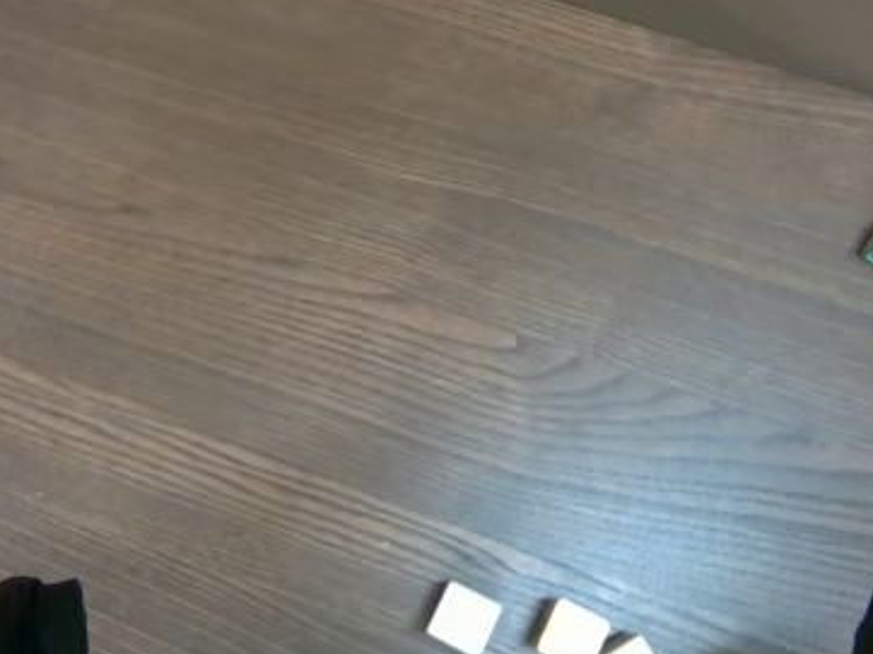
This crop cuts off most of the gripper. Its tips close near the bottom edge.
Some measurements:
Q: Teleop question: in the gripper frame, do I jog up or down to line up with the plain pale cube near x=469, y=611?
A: down
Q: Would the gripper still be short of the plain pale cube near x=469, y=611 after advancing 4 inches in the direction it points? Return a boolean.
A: true
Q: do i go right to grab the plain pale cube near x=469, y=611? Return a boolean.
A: true
